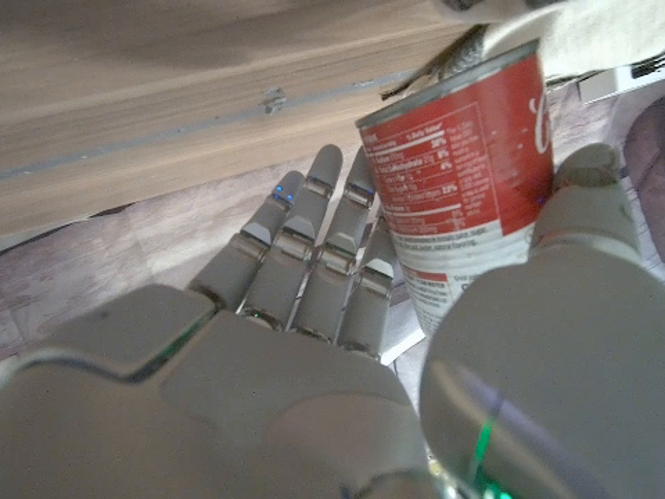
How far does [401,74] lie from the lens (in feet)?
0.955

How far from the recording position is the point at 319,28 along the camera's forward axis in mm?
179

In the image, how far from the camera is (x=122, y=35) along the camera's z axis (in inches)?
5.40

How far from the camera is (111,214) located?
0.484 meters

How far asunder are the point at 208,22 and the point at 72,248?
1.615 ft

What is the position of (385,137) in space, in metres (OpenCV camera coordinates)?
(0.017, -0.034, 0.102)

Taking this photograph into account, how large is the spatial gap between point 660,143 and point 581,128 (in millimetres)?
234

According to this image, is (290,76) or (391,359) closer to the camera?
(290,76)

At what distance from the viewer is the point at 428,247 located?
110 millimetres

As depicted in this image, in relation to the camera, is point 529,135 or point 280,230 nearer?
point 529,135

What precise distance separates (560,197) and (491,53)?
219mm

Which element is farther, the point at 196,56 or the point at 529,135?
the point at 196,56

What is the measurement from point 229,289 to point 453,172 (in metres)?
0.078

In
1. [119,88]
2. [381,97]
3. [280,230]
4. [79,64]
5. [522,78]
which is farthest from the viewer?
[381,97]

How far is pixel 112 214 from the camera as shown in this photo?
1.588ft

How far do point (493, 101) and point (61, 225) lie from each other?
0.602 m

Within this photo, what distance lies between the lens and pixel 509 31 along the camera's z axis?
227 millimetres

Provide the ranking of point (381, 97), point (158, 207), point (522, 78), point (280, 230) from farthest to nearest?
1. point (158, 207)
2. point (381, 97)
3. point (280, 230)
4. point (522, 78)

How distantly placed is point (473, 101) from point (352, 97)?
0.822 ft

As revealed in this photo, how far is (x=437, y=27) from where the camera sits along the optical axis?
0.223m

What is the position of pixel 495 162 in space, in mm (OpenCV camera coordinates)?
(48, -24, 93)

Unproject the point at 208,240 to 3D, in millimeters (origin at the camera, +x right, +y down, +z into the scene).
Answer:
(-207, -13, 511)

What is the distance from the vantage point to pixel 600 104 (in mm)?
673
